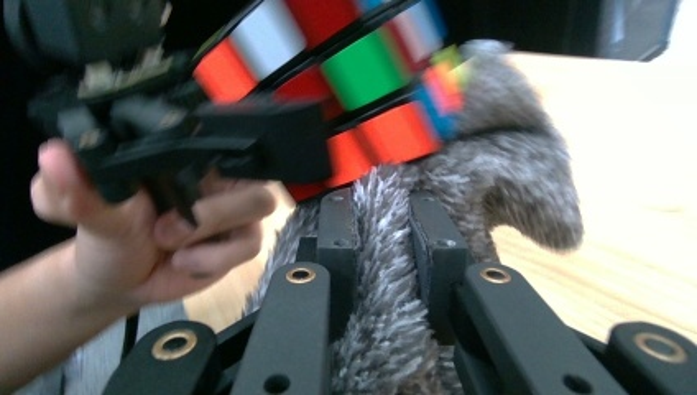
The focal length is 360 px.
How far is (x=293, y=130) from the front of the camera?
0.094m

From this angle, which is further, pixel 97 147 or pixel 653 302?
pixel 653 302

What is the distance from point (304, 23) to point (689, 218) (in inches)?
12.57

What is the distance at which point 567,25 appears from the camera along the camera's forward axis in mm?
1217

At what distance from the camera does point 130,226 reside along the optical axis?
0.161 metres

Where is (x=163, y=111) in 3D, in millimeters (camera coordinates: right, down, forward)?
(-58, -27, 112)

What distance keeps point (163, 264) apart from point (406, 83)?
0.170 m

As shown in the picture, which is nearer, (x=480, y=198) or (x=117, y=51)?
(x=480, y=198)

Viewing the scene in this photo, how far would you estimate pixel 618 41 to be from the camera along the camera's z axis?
143.2 cm

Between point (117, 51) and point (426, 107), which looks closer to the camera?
point (426, 107)

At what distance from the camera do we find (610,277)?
0.242 metres

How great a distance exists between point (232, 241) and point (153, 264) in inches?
1.88

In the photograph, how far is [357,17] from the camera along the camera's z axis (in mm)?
85

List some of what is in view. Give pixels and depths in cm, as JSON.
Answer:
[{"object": "cloth", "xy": [387, 328], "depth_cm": 7.8}]

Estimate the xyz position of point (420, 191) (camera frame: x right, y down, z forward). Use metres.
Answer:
(0.020, -0.002, 0.101)

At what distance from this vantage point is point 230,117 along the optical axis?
3.81 inches

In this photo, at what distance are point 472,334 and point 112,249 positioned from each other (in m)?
0.168

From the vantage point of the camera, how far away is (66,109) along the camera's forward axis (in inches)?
4.97
